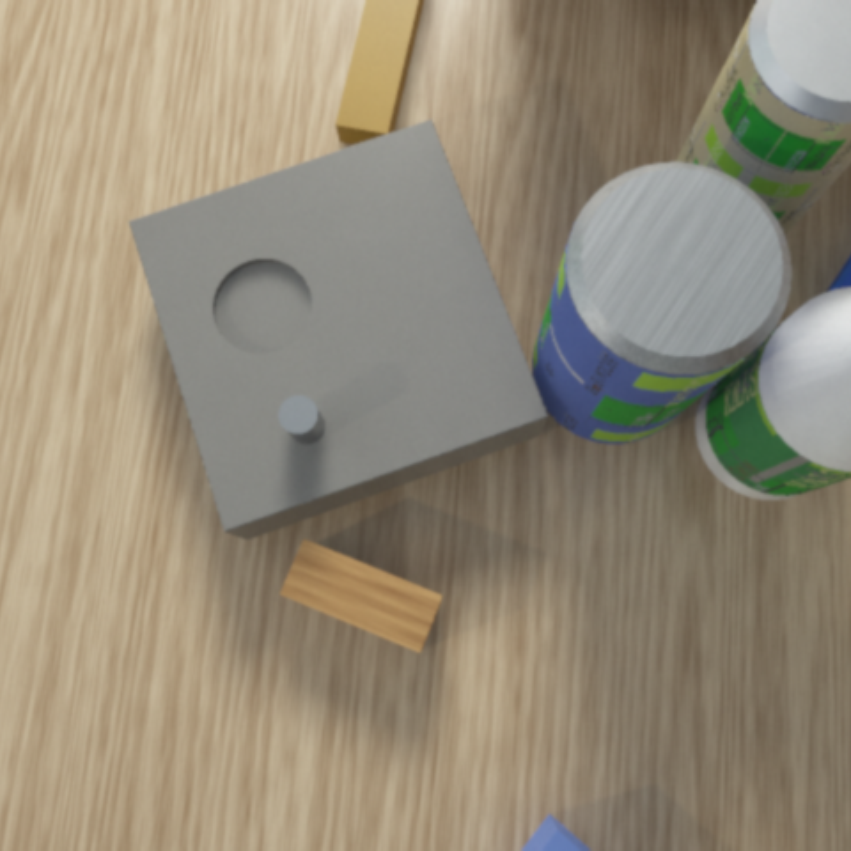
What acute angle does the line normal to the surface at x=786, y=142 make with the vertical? 90 deg
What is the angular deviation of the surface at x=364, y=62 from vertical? 90 deg
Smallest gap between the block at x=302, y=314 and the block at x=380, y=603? 1.1 cm
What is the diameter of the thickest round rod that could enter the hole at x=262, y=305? 3.9 cm
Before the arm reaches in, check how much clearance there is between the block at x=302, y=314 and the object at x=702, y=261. 0.5 cm
